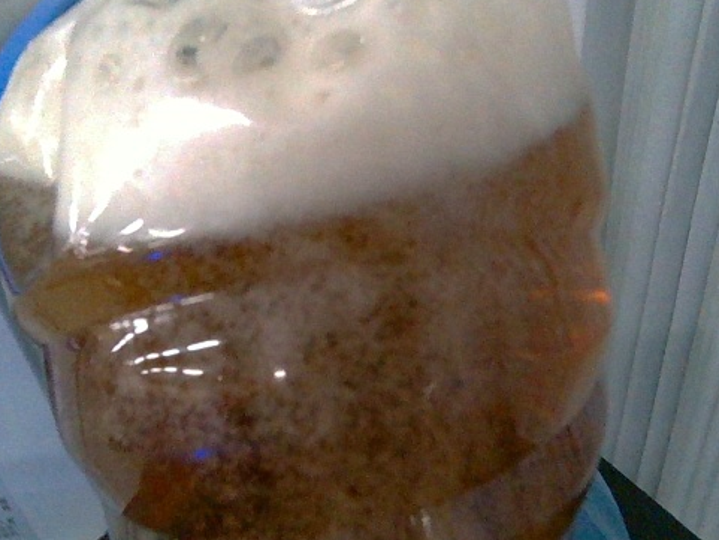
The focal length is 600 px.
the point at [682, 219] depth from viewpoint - 530mm.
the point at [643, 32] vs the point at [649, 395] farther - The point at [649, 395].
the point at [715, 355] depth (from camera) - 532mm.
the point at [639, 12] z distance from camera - 516mm.
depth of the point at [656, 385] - 638mm.
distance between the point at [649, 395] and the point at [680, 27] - 377mm.
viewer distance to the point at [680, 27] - 474mm.
